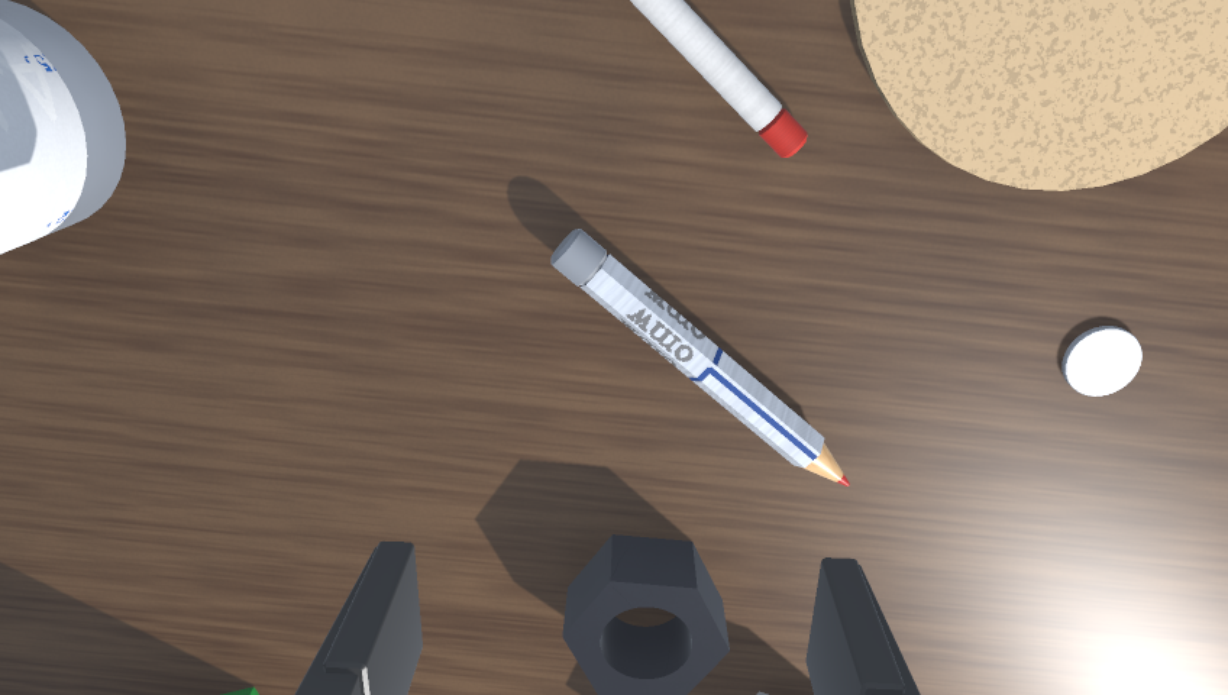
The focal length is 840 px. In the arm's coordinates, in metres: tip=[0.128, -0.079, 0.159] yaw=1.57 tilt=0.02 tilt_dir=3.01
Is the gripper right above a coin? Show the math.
Coin: at (1102, 361)
Where the gripper would land: (622, 387)
Offset right in the image ≈ 0.118 m
Offset up in the image ≈ 0.013 m
Image right, in the arm's axes = (cos(yaw), sin(yaw)) = (cos(1.57), sin(1.57)) = (0.001, 1.000)
Image up, in the arm's axes = (-sin(yaw), cos(yaw)) = (-1.000, 0.001)
Move = offset right · image right + offset up · image up = 0.118 · (0.001, 1.000) + 0.013 · (-1.000, 0.001) = (-0.013, 0.118) m
Goal = tip + move = (0.128, -0.079) + (-0.013, 0.118) = (0.115, 0.039) m
Distance to move = √((-0.013)² + 0.118²) = 0.119 m
Lined up (within 0.02 m)? 0.119 ≥ 0.02, so no
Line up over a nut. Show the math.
Nut: at (652, 647)
Where the gripper would land: (622, 387)
Offset right in the image ≈ 0.011 m
Offset up in the image ≈ -0.076 m
Image right, in the arm's axes = (cos(yaw), sin(yaw)) = (cos(1.57), sin(1.57)) = (0.001, 1.000)
Image up, in the arm's axes = (-sin(yaw), cos(yaw)) = (-1.000, 0.001)
Move = offset right · image right + offset up · image up = 0.011 · (0.001, 1.000) + (-0.076) · (-1.000, 0.001) = (0.076, 0.011) m
Goal = tip + move = (0.128, -0.079) + (0.076, 0.011) = (0.204, -0.068) m
Distance to move = √(0.076² + 0.011²) = 0.077 m
Already lined up (within 0.02 m)? 0.077 ≥ 0.02, so no
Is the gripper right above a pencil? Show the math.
Pencil: at (692, 354)
Where the gripper would land: (622, 387)
Offset right in the image ≈ 0.017 m
Offset up in the image ≈ 0.014 m
Image right, in the arm's axes = (cos(yaw), sin(yaw)) = (cos(1.57), sin(1.57)) = (0.001, 1.000)
Image up, in the arm's axes = (-sin(yaw), cos(yaw)) = (-1.000, 0.001)
Move = offset right · image right + offset up · image up = 0.017 · (0.001, 1.000) + 0.014 · (-1.000, 0.001) = (-0.014, 0.017) m
Goal = tip + move = (0.128, -0.079) + (-0.014, 0.017) = (0.114, -0.062) m
Distance to move = √((-0.014)² + 0.017²) = 0.022 m
Lined up (within 0.02 m)? 0.022 ≥ 0.02, so no
